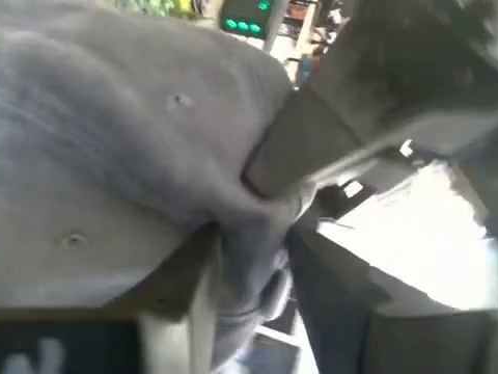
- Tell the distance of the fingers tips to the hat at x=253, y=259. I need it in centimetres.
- Around 0.5 centimetres, I'd say.
